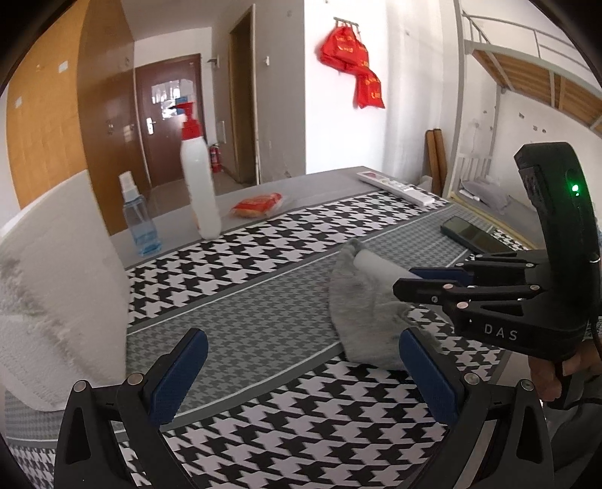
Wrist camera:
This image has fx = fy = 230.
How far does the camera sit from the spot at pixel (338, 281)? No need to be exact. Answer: 23 centimetres.
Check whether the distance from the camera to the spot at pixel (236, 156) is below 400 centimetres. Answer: Yes.
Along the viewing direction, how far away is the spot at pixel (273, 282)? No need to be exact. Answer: 25 centimetres.
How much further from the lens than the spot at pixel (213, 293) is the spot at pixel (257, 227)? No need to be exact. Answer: 11 centimetres.
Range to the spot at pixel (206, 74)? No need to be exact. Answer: 239 centimetres.
